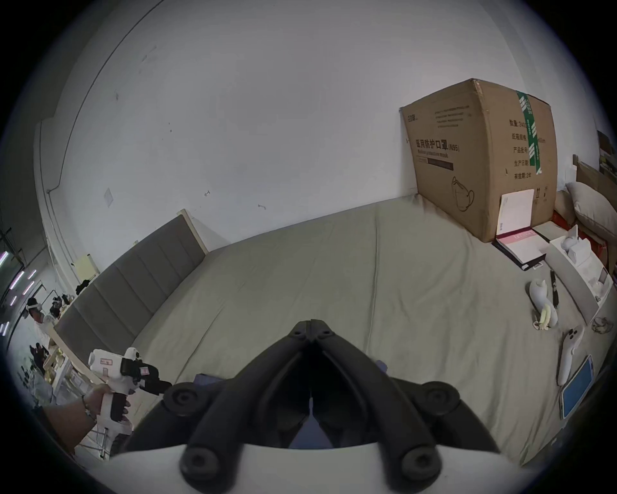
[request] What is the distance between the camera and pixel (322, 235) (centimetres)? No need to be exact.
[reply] Roughly 83 centimeters.
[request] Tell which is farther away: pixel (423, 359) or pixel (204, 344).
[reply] Pixel (204, 344).
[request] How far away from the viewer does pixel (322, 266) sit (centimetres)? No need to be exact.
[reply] Roughly 62 centimeters.
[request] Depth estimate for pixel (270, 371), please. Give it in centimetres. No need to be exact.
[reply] Roughly 6 centimeters.
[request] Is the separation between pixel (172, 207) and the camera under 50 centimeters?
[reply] No.
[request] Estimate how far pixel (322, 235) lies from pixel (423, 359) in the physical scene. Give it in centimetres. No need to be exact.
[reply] Roughly 66 centimeters.
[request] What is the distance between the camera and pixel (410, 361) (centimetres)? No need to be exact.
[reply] Roughly 26 centimeters.
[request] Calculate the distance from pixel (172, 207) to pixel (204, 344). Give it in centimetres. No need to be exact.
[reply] Roughly 118 centimeters.
